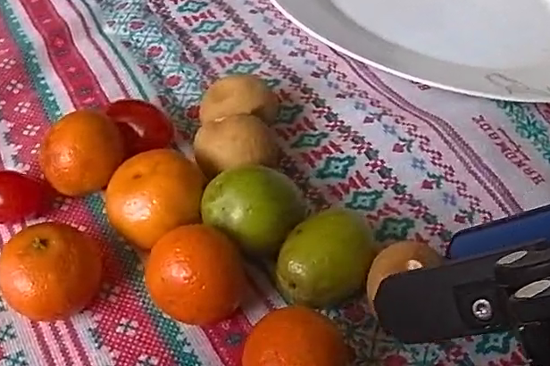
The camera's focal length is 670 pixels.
[request] Getting the green fruit located at (249,203) to the red tomato located at (1,195) means moving it which way on screen, right or left?
[reply] left
[request] Which direction, right or left, would a robot push the red tomato located at (1,195) to get it to the white plate located at (443,1)?
[reply] right
[request] Seen from the camera, does the white plate located at (443,1) have to move closer or farther to get over to the red tomato located at (1,195)?
[reply] closer
[request] If the robot picked up the white plate located at (443,1), which way would it have to carry it in the image to reach the green fruit located at (249,203), down or up?
[reply] down
[request] Taking the green fruit located at (249,203) as the reference, is the white plate located at (443,1) closer or farther from the camera's point of view?
[reply] farther
[request] Suppose the fingers open to 71 millimetres. Is the green fruit located at (249,203) narrow enough to slip between them?
[reply] yes
[request] If the robot picked up the white plate located at (443,1), which way would it have to carry it in the image to reach the red tomato located at (1,195), down or up?
[reply] down
